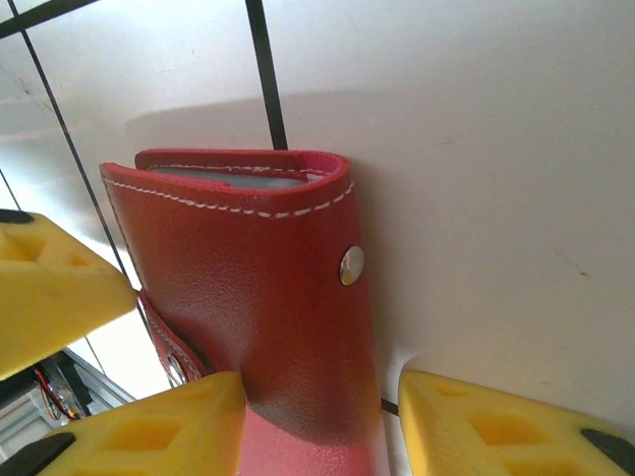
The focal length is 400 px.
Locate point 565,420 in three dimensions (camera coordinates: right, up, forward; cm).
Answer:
(4.0, -3.0, 6.4)

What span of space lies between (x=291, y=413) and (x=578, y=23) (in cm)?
8.0

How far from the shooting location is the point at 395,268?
0.077 meters

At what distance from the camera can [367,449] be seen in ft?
0.279

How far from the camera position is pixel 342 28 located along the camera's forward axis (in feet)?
0.204

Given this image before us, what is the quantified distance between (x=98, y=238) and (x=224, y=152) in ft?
0.345

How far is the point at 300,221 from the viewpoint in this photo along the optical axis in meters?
0.060

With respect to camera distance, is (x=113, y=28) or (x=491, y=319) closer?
(x=491, y=319)

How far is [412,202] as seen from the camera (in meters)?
0.069

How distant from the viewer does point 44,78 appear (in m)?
0.130

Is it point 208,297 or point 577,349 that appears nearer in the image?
point 577,349

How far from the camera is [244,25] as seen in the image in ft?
0.240

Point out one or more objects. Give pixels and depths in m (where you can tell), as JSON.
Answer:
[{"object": "grey strip", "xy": [233, 178]}, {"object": "holder", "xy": [274, 299], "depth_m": 0.069}]

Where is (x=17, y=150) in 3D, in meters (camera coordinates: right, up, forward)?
(-0.132, 0.039, 0.175)

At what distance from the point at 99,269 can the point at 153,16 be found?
0.070m

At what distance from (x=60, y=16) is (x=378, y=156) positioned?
100mm

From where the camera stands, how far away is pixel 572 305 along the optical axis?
60mm
